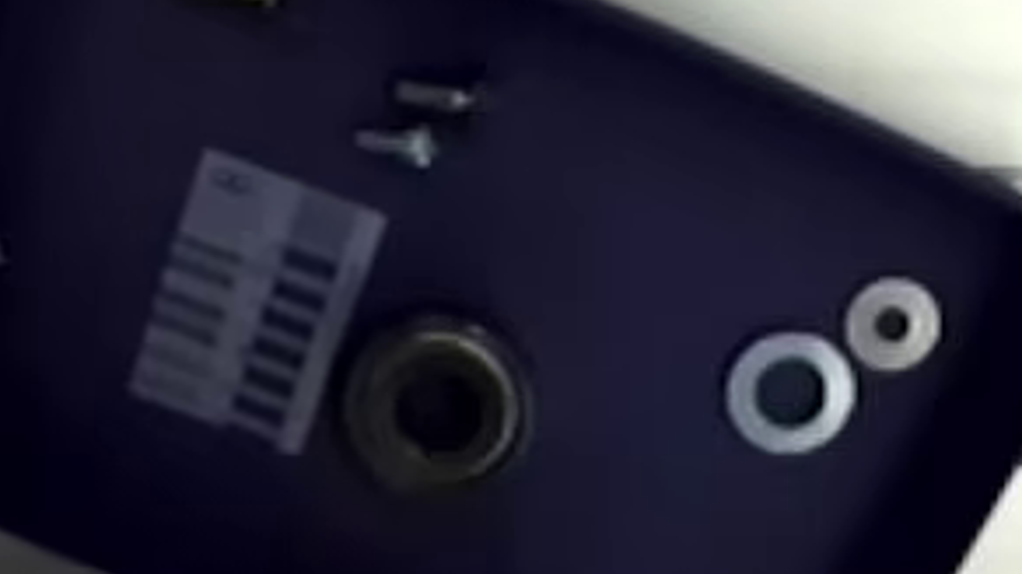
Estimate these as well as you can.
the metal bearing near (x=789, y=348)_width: 2.4 cm
